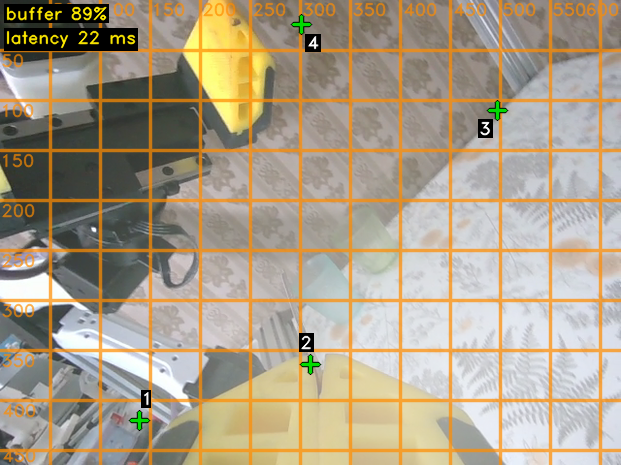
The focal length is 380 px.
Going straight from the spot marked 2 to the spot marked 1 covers 974 mm.
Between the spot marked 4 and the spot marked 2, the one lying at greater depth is the spot marked 4.
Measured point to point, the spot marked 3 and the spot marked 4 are 458 mm apart.
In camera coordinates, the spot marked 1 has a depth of 871 mm.
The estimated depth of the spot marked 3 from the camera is 821 mm.
